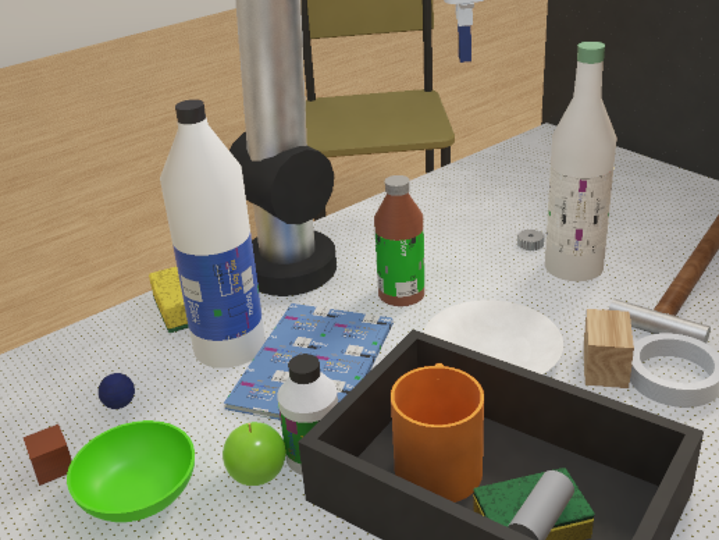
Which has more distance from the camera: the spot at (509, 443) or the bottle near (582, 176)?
The bottle near (582, 176), by depth.
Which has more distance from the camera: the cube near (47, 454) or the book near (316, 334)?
The book, by depth.
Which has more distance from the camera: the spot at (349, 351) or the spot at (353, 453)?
The spot at (349, 351), by depth.
